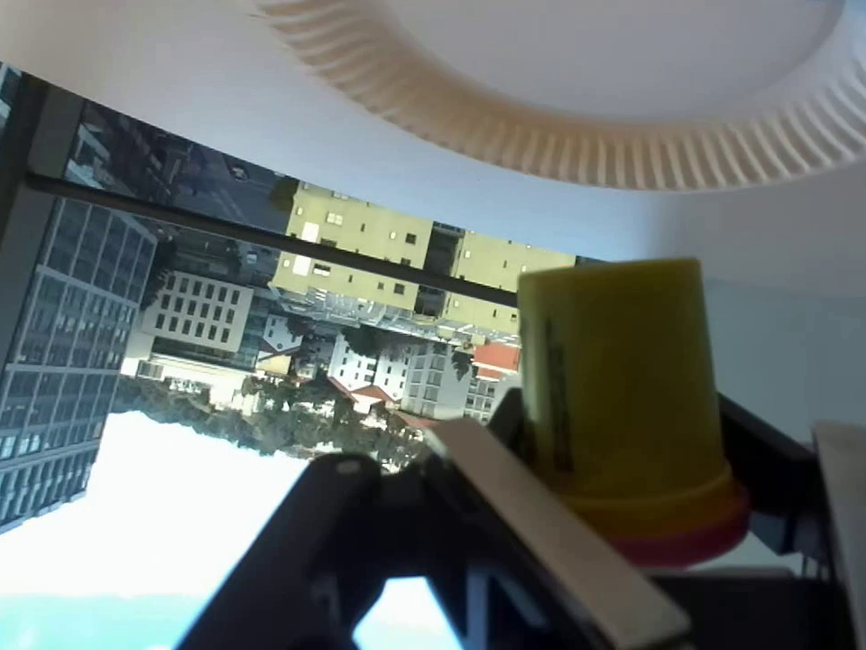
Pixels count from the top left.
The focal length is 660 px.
the yellow container z-depth: 12.0 cm
the yellow container breadth: 3.7 cm
